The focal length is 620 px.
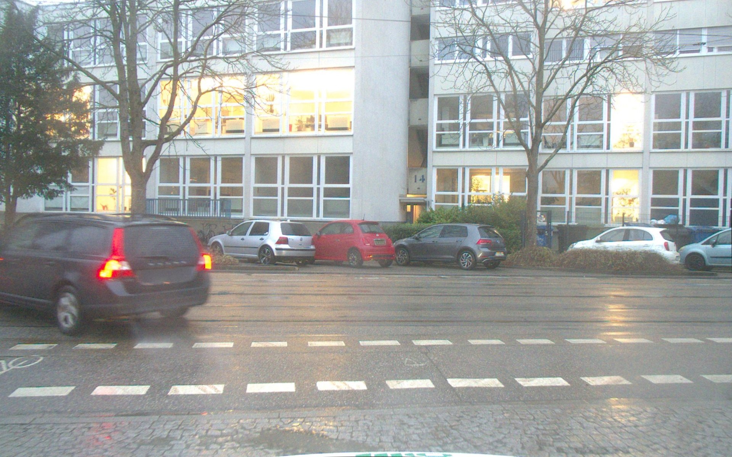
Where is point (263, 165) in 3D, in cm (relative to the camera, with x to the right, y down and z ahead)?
(-537, -280, 3049)

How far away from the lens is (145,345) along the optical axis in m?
7.74

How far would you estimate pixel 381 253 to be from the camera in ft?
64.9

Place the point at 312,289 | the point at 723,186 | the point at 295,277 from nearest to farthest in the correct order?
the point at 312,289
the point at 295,277
the point at 723,186

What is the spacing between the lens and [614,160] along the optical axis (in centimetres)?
3215

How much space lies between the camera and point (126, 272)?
761 cm

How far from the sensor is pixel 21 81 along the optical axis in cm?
2283

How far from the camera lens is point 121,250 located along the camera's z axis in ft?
25.0

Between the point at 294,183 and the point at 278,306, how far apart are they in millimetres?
23193

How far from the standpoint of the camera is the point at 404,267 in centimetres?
2072

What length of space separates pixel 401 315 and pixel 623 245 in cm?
1408

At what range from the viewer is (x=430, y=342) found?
8.15m

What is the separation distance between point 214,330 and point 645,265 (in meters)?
15.6

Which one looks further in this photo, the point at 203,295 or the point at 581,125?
the point at 581,125

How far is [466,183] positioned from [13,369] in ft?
92.6

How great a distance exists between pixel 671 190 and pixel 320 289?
1133 inches

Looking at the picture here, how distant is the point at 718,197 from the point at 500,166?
35.2ft

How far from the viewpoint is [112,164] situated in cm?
3366

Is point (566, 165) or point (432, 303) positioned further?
point (566, 165)

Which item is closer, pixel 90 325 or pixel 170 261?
pixel 90 325

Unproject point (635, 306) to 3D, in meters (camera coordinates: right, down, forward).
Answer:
(4.99, 1.48, 11.68)

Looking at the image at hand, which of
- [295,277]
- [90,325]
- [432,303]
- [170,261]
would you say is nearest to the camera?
[90,325]

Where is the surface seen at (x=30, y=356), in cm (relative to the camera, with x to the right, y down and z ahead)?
(-394, 145, 711)
